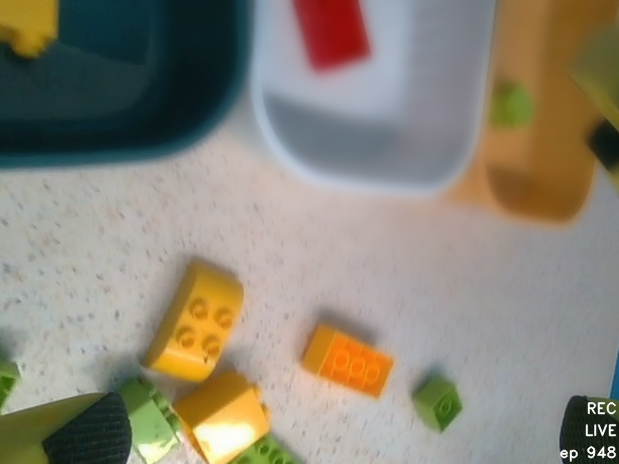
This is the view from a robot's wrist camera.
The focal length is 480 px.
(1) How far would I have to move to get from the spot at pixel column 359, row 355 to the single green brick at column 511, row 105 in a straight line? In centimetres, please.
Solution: About 22.7 centimeters
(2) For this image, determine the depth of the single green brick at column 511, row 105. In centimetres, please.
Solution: About 37.2 centimeters
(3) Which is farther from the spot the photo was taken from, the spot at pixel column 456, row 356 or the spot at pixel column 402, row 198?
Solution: The spot at pixel column 456, row 356
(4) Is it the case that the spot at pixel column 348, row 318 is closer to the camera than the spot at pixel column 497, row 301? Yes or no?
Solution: Yes
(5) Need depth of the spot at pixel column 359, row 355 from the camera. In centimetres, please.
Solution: About 32.8 centimeters
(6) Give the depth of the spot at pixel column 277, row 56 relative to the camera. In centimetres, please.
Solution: About 28.7 centimeters
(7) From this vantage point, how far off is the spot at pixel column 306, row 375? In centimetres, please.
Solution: About 32.7 centimeters
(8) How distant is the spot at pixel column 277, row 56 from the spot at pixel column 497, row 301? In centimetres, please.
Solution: About 30.4 centimeters
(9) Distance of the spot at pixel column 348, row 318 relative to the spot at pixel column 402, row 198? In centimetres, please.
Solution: About 9.9 centimeters
